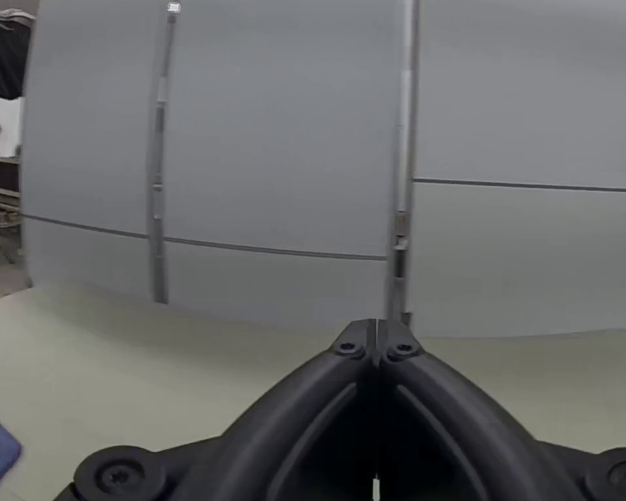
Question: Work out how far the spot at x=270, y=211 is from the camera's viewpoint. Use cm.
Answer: 144.8cm

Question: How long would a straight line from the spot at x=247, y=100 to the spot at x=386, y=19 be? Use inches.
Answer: 24.9in

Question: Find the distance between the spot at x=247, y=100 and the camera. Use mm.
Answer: 1370mm

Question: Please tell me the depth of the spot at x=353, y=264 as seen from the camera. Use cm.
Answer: 143.6cm

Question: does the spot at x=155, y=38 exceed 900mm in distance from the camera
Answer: yes

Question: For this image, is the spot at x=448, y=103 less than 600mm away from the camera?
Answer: no

